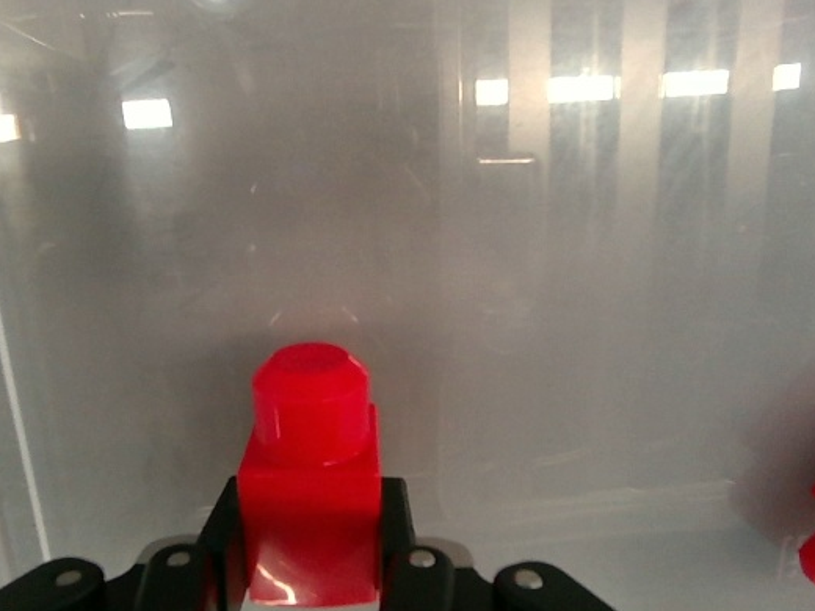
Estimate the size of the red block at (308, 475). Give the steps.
True size ≈ 5.8 cm
Edges: (308, 343), (308, 605)
Apparent size = 605 - 343 = 262 px
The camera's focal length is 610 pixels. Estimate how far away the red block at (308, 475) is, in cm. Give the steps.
Distance = focal length * true size / apparent size = 610 * 5.8 / 262 = 13.5 cm
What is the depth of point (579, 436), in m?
0.171
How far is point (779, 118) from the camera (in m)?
0.151
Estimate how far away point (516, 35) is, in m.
0.144
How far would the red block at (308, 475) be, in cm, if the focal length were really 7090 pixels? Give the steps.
Distance = focal length * true size / apparent size = 7090 * 5.8 / 262 = 157.0 cm
